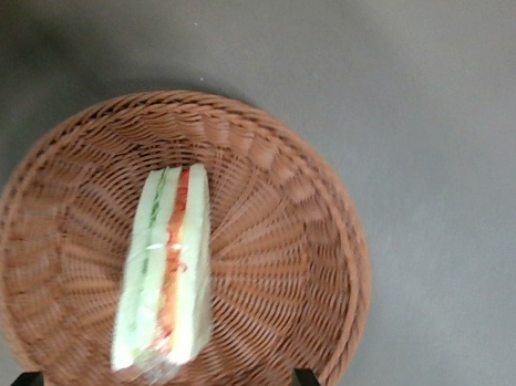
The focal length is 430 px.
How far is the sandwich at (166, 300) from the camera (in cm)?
30.4
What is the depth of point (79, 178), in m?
0.34
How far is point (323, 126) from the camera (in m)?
0.35
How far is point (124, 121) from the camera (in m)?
0.31
